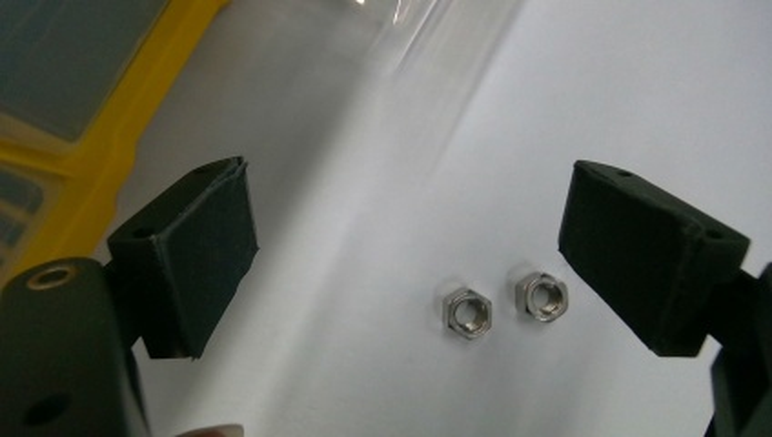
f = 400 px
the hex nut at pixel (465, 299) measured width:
2.2 centimeters
